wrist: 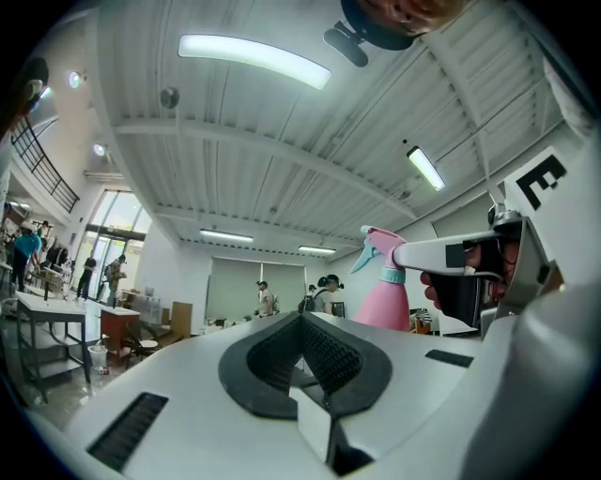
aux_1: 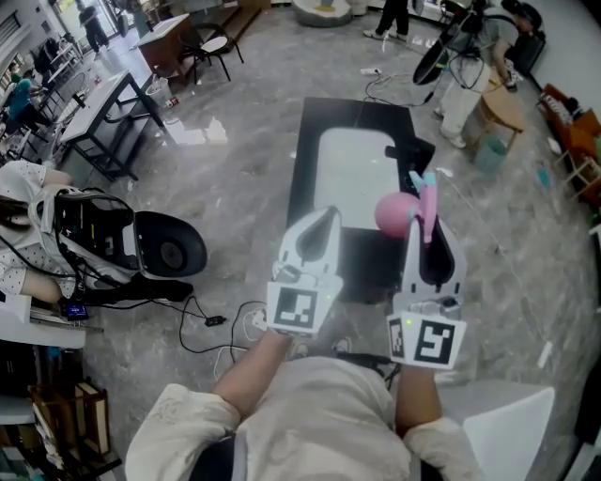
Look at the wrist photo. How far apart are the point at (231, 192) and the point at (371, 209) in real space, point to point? 2.84 m
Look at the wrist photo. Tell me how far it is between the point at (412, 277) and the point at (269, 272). 4.50 m
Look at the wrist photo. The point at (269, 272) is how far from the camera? 5.04 m
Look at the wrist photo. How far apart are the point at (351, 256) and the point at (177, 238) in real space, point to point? 5.77 m
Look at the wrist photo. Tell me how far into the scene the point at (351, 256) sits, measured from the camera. 4.87 m
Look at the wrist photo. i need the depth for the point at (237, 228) 3.07 m
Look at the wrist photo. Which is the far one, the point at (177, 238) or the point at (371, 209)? the point at (177, 238)
